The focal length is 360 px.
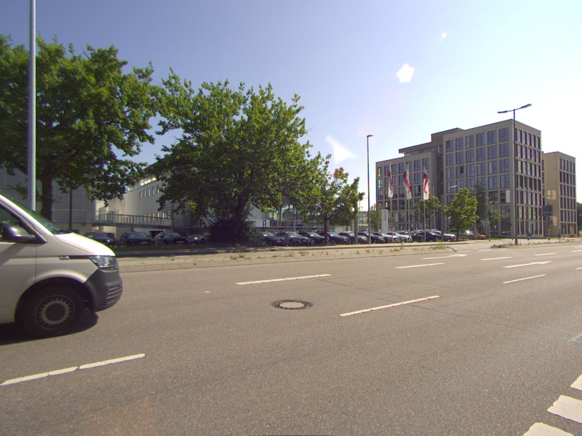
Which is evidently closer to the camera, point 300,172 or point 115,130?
point 115,130

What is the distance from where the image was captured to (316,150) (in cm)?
2546

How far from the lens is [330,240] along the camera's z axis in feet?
110

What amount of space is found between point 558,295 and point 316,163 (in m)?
21.0

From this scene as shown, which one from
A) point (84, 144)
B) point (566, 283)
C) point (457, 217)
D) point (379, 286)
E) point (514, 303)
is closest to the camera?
point (514, 303)

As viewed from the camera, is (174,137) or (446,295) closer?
(446,295)

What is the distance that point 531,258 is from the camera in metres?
15.2

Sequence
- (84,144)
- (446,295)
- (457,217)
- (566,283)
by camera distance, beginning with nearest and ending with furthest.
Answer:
1. (446,295)
2. (566,283)
3. (84,144)
4. (457,217)

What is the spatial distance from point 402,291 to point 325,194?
1049 inches

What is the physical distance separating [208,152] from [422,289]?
720 inches

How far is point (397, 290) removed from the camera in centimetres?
768

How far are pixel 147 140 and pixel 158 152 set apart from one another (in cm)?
272

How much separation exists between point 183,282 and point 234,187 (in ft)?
59.0

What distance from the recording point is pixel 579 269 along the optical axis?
11.6 metres

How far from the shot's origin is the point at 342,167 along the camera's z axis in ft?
111

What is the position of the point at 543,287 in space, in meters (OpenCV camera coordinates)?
(5.87, 1.56, 8.21)

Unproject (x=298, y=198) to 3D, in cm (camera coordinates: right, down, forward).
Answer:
(57, -149, 2901)

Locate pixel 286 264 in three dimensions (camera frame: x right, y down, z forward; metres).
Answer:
(-0.16, 1.46, 11.62)

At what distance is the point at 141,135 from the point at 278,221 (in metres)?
32.0

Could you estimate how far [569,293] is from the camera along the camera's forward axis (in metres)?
7.69

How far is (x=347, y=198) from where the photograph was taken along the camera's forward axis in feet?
109

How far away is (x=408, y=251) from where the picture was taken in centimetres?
1754

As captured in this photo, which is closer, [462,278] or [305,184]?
[462,278]
